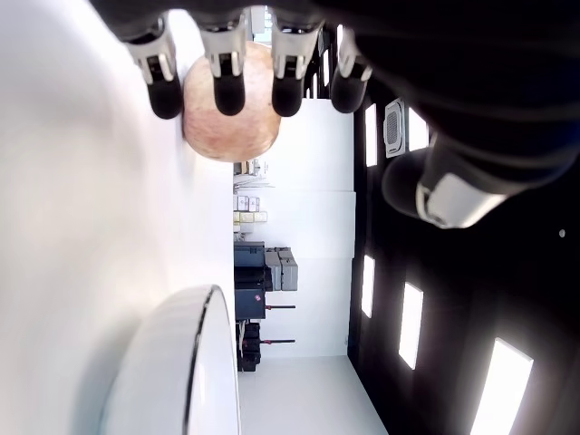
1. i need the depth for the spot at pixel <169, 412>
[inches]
2.8 in
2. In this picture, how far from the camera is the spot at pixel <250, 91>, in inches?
8.4 in
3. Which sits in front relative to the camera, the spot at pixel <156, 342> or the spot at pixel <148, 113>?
the spot at pixel <156, 342>
